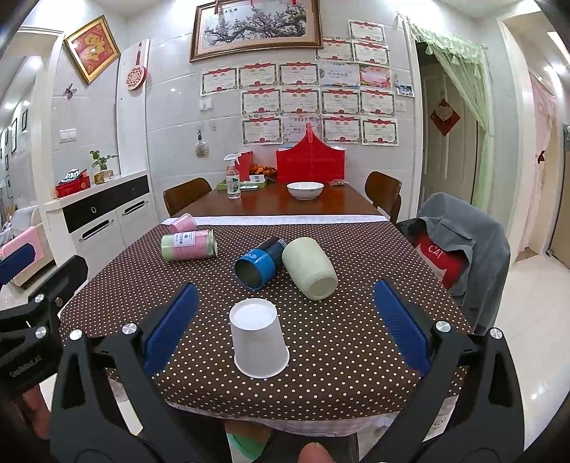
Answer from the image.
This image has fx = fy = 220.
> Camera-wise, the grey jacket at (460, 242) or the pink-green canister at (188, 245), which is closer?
The pink-green canister.
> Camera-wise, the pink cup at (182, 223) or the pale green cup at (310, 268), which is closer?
The pale green cup.
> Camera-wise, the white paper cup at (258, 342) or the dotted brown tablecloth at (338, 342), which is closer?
The white paper cup.
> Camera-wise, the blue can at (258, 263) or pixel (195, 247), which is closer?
The blue can at (258, 263).
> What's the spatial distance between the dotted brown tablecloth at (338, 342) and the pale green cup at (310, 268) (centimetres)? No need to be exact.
13 cm.
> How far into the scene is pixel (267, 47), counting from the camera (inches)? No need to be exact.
46 in.
